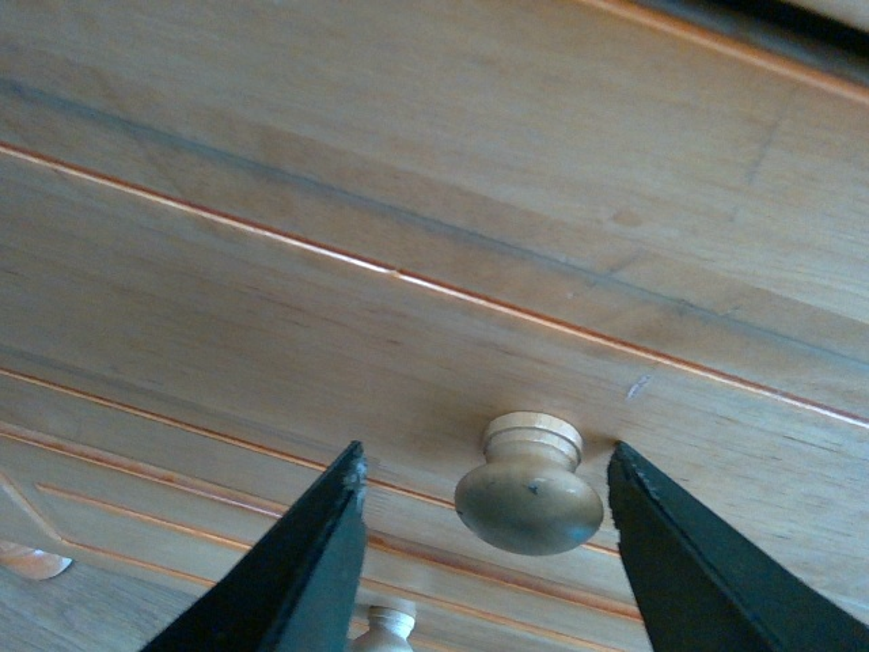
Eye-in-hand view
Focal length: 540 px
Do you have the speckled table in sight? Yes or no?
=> no
